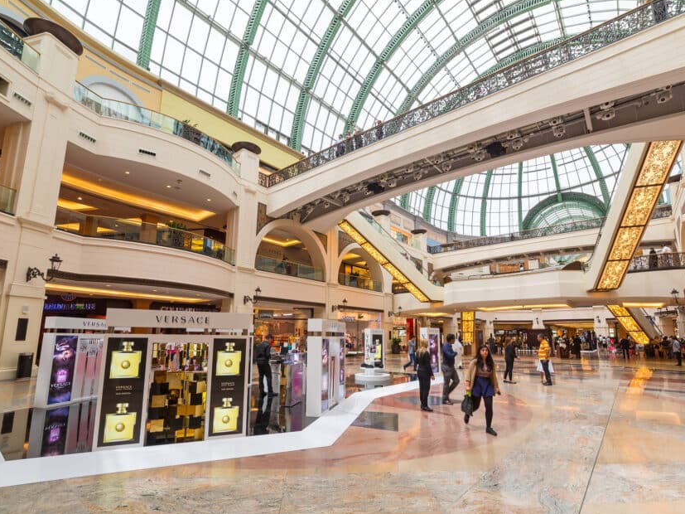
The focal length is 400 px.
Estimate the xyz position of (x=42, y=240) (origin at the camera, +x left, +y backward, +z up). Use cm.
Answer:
(985, -1383, 52)

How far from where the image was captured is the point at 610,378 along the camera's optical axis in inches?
536

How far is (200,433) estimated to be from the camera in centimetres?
669

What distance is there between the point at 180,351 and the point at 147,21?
1703cm

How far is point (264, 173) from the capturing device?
80.9ft

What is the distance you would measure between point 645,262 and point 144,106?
27.6 meters

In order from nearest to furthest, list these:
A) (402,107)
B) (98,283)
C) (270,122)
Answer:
(98,283) → (270,122) → (402,107)

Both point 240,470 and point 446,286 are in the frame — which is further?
point 446,286

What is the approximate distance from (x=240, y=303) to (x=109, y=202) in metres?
8.38

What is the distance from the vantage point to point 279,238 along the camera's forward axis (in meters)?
28.9

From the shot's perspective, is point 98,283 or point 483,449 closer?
point 483,449

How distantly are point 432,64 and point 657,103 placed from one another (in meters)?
28.5

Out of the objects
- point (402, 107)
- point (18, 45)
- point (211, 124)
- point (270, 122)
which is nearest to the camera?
point (18, 45)

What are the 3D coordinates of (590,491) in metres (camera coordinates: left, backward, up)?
(-2.50, -3.81, -2.36)

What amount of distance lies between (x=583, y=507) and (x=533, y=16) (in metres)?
42.6

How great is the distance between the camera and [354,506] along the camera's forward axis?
3638mm

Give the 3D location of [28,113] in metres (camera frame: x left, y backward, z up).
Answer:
(10.02, -13.54, 4.60)

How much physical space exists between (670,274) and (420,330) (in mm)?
14578

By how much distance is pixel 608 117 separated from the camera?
12.2 m

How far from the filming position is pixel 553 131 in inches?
543

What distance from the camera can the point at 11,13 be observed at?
636 inches

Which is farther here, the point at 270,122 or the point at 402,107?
the point at 402,107

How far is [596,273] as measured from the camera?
1952cm
